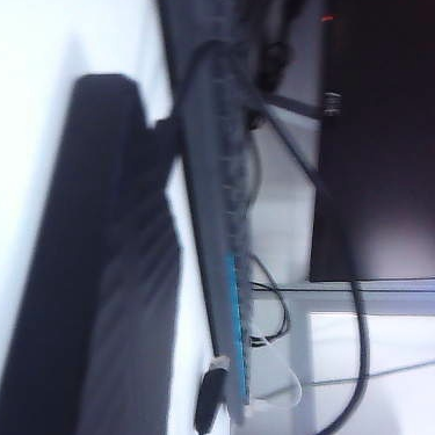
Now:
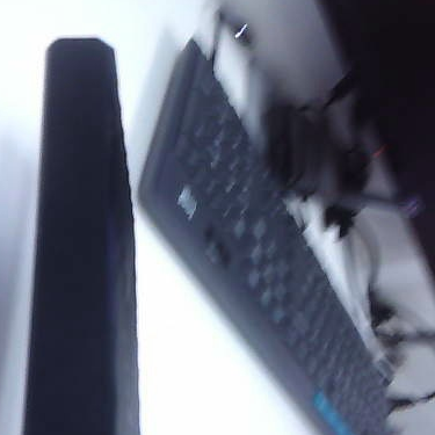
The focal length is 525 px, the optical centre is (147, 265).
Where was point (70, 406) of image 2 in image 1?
on the gripper
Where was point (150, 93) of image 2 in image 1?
out of view
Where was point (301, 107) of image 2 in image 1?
out of view
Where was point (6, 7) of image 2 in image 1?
out of view
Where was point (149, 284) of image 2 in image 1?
out of view
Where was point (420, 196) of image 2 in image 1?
[341, 92]
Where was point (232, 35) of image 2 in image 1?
out of view
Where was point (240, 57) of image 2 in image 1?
out of view
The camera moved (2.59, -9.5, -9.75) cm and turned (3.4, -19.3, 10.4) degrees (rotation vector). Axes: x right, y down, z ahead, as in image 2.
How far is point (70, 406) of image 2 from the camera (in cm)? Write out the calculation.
Match in image 1: it moves with the camera, so can't triangulate
Depth by eye: about 7.0 cm
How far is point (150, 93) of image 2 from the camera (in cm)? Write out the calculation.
Match in image 1: out of view, so can't triangulate
Depth by eye: about 28.0 cm
